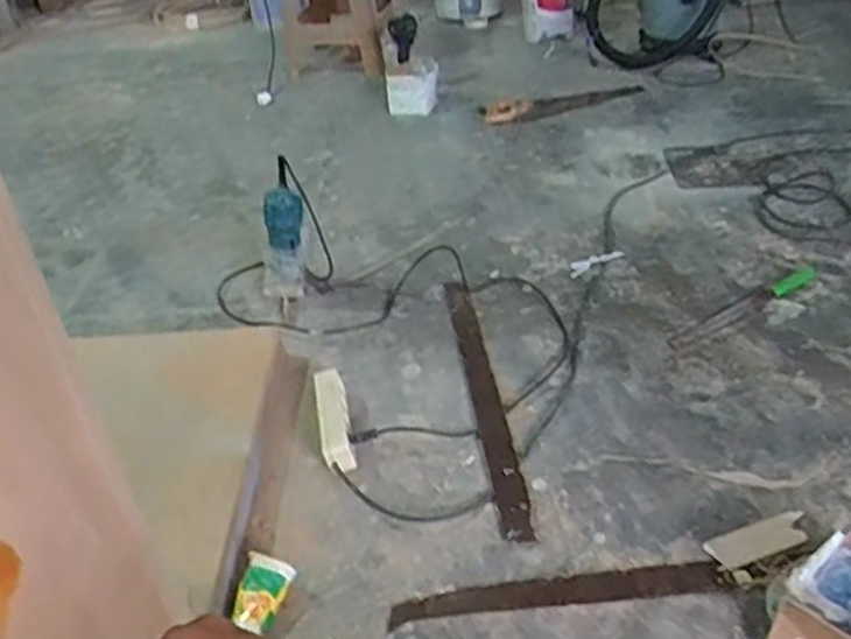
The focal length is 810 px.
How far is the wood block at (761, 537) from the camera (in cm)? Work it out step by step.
Edges: (704, 550), (804, 513)
True size parallel to the image plane ≈ 14.4 cm
Size in the image = √((804 - 704)² + (550 - 513)²) = 107 px
Depth = focal length · true size / size in the image = 810 · 14.4 / 107 = 109.0 cm
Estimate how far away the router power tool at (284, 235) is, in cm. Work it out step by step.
Edges: (284, 187), (284, 299)
True size parallel to the image plane ≈ 22.4 cm
Size in the image = 299 - 187 = 112 px
Depth = focal length · true size / size in the image = 810 · 22.4 / 112 = 162.0 cm
